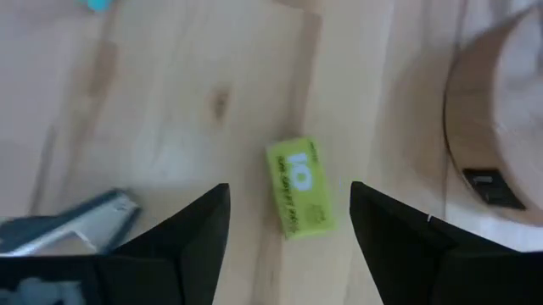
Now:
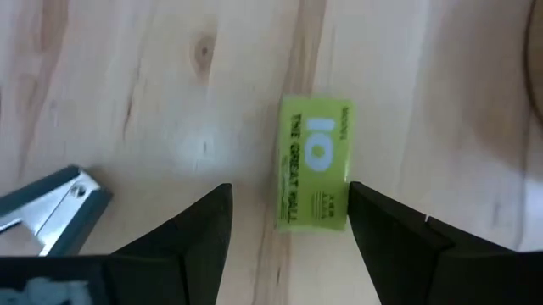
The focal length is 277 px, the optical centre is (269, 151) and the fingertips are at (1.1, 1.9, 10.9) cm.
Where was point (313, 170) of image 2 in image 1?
[301, 190]
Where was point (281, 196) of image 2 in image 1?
[283, 214]
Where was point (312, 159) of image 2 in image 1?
[298, 183]
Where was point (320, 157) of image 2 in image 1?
[303, 180]
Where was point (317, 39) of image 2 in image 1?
[305, 98]
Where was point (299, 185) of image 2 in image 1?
[294, 203]
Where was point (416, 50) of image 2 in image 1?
[373, 109]
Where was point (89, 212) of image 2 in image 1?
[125, 224]
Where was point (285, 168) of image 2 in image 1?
[281, 195]
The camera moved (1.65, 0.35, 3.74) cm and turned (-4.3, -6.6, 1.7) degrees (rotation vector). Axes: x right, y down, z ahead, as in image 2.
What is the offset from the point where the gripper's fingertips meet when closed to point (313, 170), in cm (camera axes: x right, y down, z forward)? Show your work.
Same point in image 1: (301, 190)
Lens distortion: small
Without the rotation = (301, 190) rotated by (4.3, 6.6, -1.7) degrees = (334, 168)
Shift in x = 334 - 313 = 21 px
Pixels from centre = 334 - 269 = 65 px
Depth = (focal length * move right - pixels from centre * move ahead) / shift = (277 * 1.65 - 65 * 3.74) / 21 = (457.05 - 243.1) / 21 = 213.95 / 21 = 10.2 cm
Right of the camera = (x - centre x) * depth / focal length = (313 - 269) * 10.2 / 277 = 1.6 cm
Down from the camera = (y - centre y) * depth / focal length = (170 - 151) * 10.2 / 277 = 0.7 cm
From the fingertips = (right, down, depth) - fingertips = (1.6, 0.7, 10.2) - (1.1, 1.9, 10.9) = (0.5, -1.2, -0.7) cm
Between the fingers? maybe
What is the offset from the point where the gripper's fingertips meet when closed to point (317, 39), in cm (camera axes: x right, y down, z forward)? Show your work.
Same point in image 1: (305, 98)
Lens distortion: small
Without the rotation = (305, 98) rotated by (4.3, 6.6, -1.7) degrees = (337, 73)
Shift in y = 73 - 39 = 34 px
Pixels from centre = 73 - 151 = -78 px
Depth = (focal length * move down - pixels from centre * move ahead) / shift = (277 * 0.35 - (-78) * 3.74) / 34 = (96.95 - (-291.72)) / 34 = 388.67 / 34 = 11.4 cm
Right of the camera = (x - centre x) * depth / focal length = (317 - 269) * 11.4 / 277 = 2.0 cm
Down from the camera = (y - centre y) * depth / focal length = (39 - 151) * 11.4 / 277 = -4.6 cm
From the fingertips = (right, down, depth) - fingertips = (2.0, -4.6, 11.4) - (1.1, 1.9, 10.9) = (0.9, -6.5, 0.5) cm
Between the fingers? no
